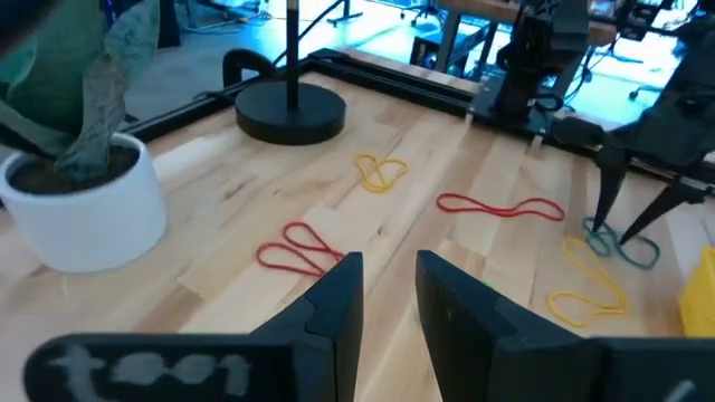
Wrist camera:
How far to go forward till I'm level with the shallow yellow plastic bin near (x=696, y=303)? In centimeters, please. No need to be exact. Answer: roughly 15 cm
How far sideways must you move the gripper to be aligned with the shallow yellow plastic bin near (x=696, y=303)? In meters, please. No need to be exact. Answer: 0.26 m to the right
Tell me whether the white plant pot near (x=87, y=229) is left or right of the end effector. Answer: left
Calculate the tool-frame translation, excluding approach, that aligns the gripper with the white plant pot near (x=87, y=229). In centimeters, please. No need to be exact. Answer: 21 cm to the left, 5 cm down
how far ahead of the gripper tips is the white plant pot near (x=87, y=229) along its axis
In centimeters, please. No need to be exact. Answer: roughly 14 cm
